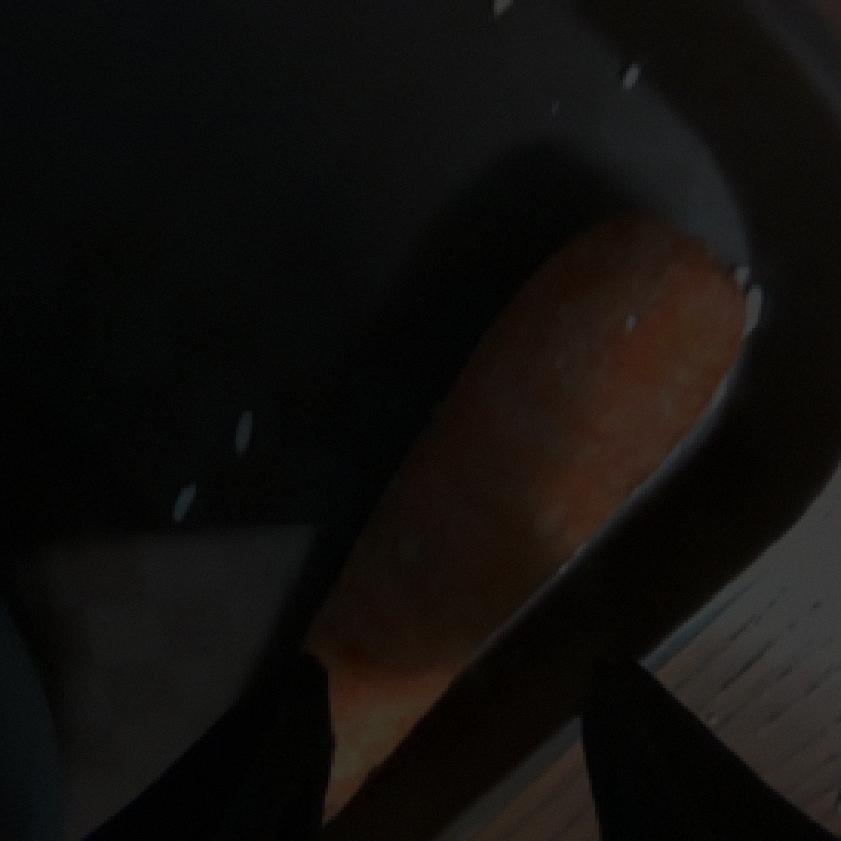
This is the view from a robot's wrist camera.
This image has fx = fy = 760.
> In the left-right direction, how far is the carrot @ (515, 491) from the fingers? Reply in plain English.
The side offset from the fingertips to the carrot @ (515, 491) works out to 0.3 inches right.
